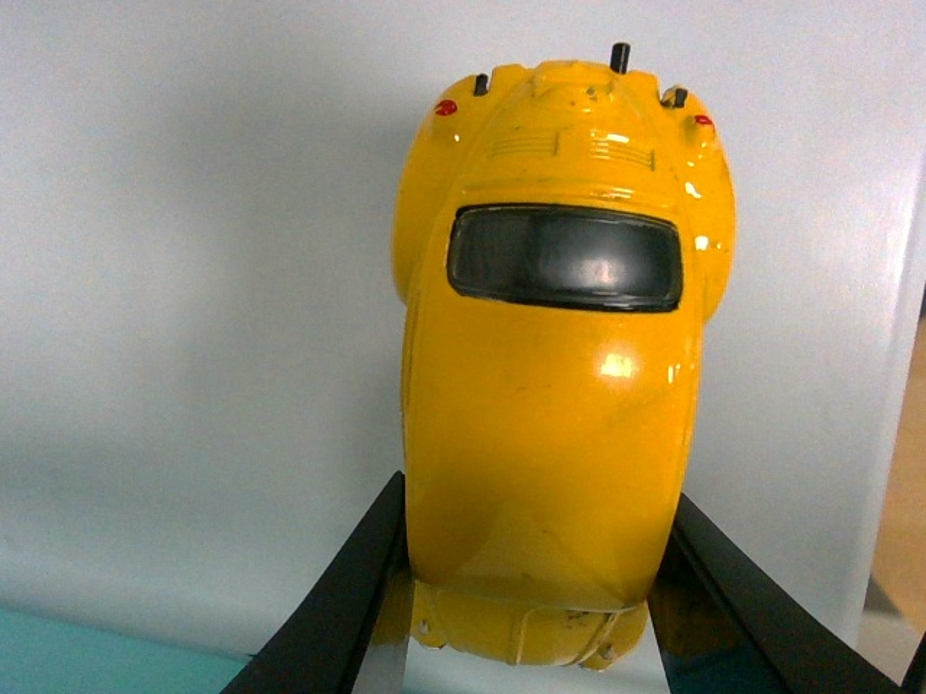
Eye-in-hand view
Report the depth value at the yellow toy car.
Answer:
0.068 m
width check, the yellow toy car vs 0.093 m: is it wider
(Y/N)
Answer:
N
How long does the yellow toy car measure from end to end?
Answer:
0.089 m
